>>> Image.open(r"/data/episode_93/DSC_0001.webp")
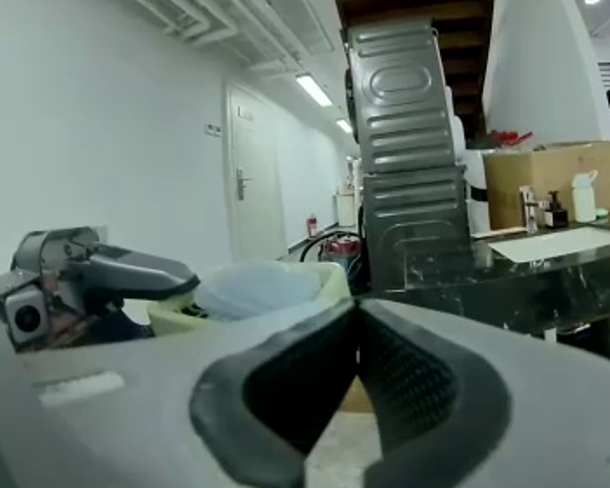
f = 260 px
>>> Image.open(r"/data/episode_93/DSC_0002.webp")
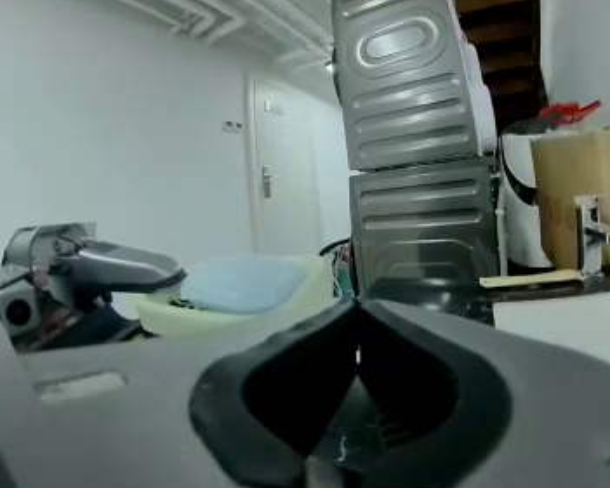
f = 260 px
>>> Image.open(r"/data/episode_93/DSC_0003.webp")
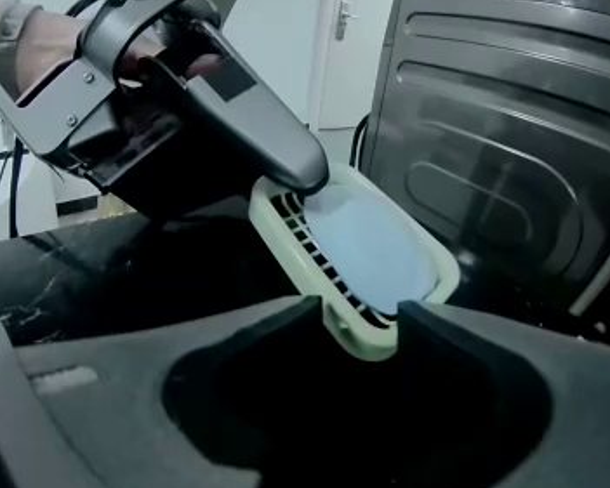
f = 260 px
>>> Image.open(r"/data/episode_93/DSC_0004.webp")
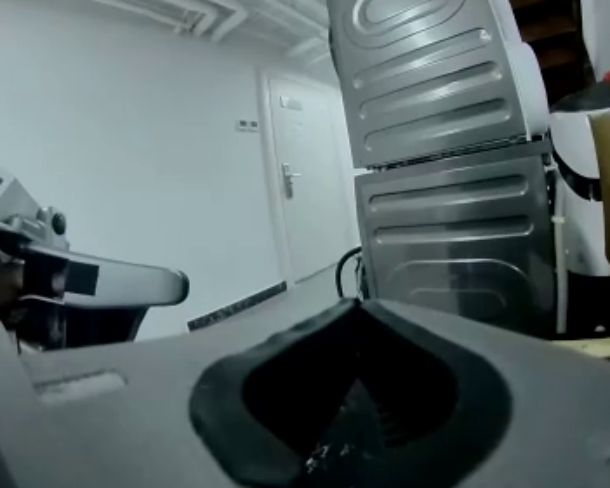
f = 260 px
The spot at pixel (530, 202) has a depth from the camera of 1.5 ft.
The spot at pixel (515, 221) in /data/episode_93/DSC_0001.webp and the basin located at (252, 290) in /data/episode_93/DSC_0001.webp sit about 4.3 ft from each other.
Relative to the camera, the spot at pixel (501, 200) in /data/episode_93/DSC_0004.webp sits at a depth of 1.6 ft.
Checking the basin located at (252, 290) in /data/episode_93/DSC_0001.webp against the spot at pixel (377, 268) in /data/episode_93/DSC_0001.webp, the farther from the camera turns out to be the spot at pixel (377, 268) in /data/episode_93/DSC_0001.webp.
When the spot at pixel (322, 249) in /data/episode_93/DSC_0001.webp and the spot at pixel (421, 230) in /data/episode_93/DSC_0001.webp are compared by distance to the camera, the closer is the spot at pixel (421, 230) in /data/episode_93/DSC_0001.webp.
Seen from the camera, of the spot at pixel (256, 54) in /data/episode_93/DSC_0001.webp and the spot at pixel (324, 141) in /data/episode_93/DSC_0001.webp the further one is the spot at pixel (324, 141) in /data/episode_93/DSC_0001.webp.
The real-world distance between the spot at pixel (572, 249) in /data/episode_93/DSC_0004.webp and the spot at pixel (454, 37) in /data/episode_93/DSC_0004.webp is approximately 3.5 ft.
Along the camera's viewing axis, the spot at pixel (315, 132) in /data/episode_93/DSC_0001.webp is 14.1 ft out.
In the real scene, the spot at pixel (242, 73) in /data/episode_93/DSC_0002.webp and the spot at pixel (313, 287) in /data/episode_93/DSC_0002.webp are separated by 9.3 ft, point to point.
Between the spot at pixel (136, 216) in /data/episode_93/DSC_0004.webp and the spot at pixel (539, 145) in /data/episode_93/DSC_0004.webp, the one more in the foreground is the spot at pixel (539, 145) in /data/episode_93/DSC_0004.webp.
